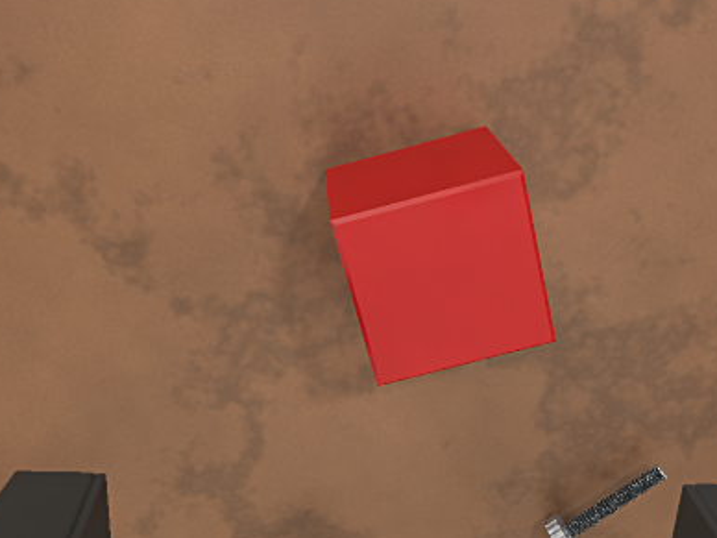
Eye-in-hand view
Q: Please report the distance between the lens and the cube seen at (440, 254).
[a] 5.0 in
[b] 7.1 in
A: b
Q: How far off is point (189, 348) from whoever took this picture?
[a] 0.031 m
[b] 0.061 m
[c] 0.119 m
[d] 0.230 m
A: d
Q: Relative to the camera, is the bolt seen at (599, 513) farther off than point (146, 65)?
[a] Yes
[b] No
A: a
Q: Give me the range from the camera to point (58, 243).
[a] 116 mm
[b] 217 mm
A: b
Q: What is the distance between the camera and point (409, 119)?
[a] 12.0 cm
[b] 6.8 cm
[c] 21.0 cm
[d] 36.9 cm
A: c
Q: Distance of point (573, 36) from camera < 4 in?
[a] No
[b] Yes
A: a
